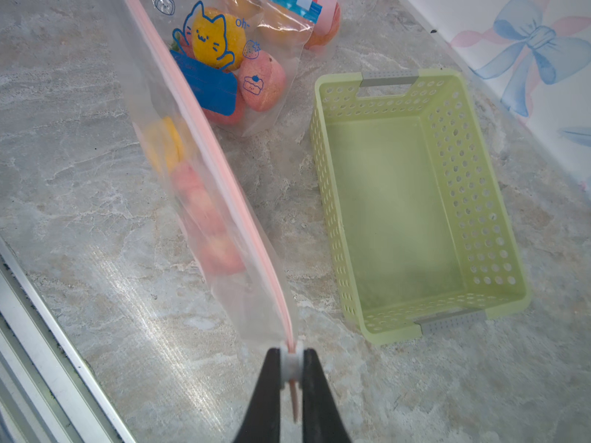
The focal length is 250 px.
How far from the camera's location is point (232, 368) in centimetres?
30.8

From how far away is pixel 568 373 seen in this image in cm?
37.7

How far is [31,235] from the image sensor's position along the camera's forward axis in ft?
1.001

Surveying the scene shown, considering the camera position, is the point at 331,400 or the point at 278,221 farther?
the point at 278,221

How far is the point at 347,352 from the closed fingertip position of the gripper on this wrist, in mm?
271

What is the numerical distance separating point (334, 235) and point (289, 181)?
0.105 m

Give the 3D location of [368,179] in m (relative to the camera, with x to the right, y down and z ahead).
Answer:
(0.112, -0.062, 0.388)

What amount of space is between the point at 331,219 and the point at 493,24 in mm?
423

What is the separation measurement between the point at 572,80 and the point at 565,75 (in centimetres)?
1.2

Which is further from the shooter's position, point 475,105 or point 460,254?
point 475,105

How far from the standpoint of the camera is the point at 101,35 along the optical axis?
1.210 ft

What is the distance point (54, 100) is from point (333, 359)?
502 millimetres

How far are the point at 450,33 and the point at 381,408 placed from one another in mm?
601

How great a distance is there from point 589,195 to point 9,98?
0.923 metres

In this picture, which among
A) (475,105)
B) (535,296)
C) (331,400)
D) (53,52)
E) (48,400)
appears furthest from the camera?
(475,105)

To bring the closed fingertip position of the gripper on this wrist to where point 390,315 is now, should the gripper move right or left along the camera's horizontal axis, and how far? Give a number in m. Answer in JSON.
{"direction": "right", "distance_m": 0.120}

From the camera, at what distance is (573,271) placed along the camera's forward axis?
0.416 m

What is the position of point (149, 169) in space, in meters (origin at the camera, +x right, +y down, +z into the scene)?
(-0.201, -0.066, 0.340)

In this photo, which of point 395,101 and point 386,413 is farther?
point 395,101

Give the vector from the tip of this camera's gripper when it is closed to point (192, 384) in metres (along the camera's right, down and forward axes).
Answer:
(-0.123, 0.131, 0.202)

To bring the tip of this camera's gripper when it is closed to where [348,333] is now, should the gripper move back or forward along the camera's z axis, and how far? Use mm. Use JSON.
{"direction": "forward", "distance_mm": 243}

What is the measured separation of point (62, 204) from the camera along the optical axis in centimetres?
31.7

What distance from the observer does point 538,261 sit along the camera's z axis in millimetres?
406

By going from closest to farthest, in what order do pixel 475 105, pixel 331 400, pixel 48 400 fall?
pixel 331 400 → pixel 48 400 → pixel 475 105

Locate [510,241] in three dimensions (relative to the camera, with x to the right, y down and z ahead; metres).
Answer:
(0.265, 0.023, 0.307)

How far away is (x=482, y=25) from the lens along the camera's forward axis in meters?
0.425

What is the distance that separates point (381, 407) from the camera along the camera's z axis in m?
0.325
